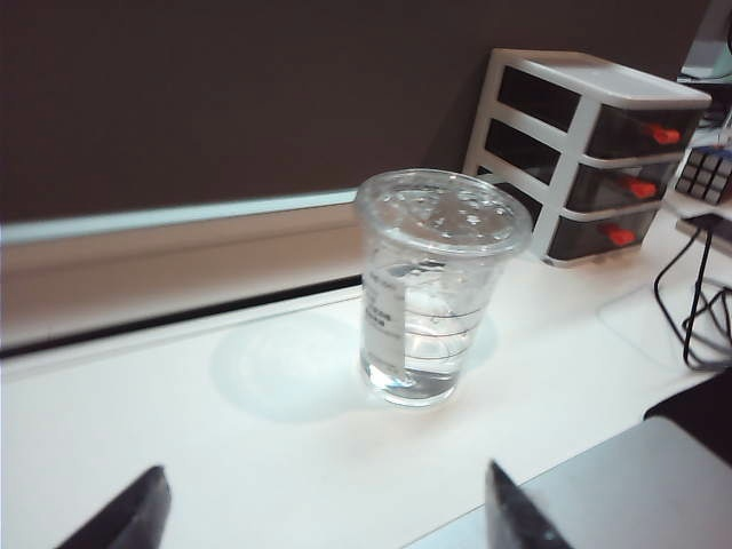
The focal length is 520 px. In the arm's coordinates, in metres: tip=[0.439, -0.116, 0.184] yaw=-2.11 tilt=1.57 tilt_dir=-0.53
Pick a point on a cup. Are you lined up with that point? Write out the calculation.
Cup: pixel (443, 231)
Going straight down, the gripper lands: below the picture
Offset right in the picture ≈ 0.042 m
Offset up in the picture ≈ 0.166 m
Picture right, in the arm's axes = (cos(yaw), sin(yaw)) = (cos(-2.11), sin(-2.11)) = (-0.513, -0.858)
Picture up, in the arm's axes = (-sin(yaw), cos(yaw)) = (0.858, -0.513)
Move = offset right × picture right + offset up × picture up = 0.042 × (-0.513, -0.858) + 0.166 × (0.858, -0.513) = (0.121, -0.121) m
Target = tip + move = (0.439, -0.116) + (0.121, -0.121) = (0.560, -0.237) m
Distance to move = √(0.121² + (-0.121)²) = 0.171 m
Lined up (within 0.02 m)? 0.171 ≥ 0.02, so no
